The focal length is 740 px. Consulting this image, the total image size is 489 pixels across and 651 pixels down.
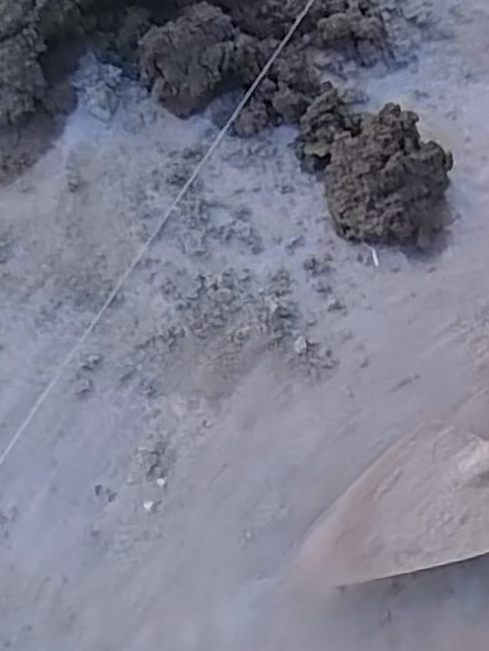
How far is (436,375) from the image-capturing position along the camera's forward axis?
0.50m

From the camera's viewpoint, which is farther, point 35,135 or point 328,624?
point 35,135

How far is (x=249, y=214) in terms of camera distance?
0.52 metres

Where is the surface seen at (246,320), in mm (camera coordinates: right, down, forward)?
(1, -4, 504)

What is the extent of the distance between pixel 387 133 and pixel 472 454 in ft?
0.71

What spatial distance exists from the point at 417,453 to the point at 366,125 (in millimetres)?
221

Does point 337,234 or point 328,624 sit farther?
point 337,234

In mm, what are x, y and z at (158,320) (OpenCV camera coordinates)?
(-59, -4, 505)

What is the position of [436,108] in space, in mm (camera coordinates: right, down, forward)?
(140, -159, 547)

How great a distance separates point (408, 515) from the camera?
1.525 feet

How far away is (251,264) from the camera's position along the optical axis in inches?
20.21

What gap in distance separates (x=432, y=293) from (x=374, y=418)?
96mm

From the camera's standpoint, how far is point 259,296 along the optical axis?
1.666 feet

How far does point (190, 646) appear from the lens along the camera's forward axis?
1.527 feet

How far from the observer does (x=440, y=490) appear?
0.47 meters

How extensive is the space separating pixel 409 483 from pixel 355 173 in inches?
8.16

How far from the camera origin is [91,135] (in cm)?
52.5

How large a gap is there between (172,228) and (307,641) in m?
0.28

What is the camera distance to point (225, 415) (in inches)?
19.46

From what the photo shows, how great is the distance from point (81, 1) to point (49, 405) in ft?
0.91
